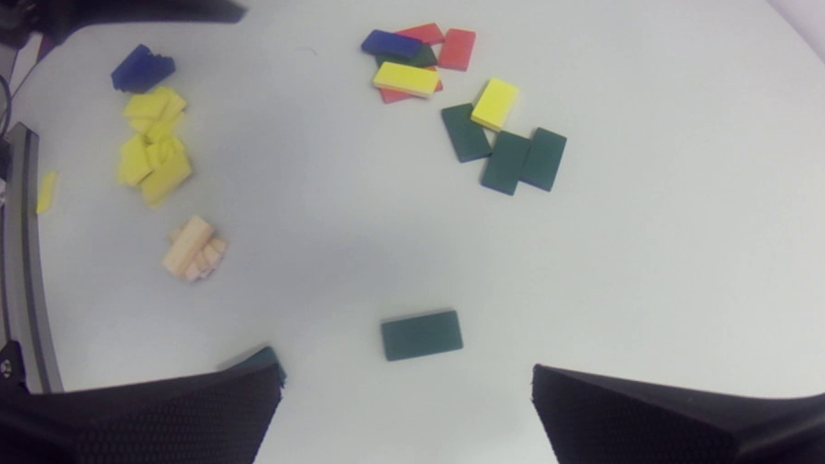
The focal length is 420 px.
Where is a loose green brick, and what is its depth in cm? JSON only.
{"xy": [422, 335], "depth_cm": 22.5}
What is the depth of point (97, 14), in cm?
9.7
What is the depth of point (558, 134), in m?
0.252
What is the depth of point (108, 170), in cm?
28.9
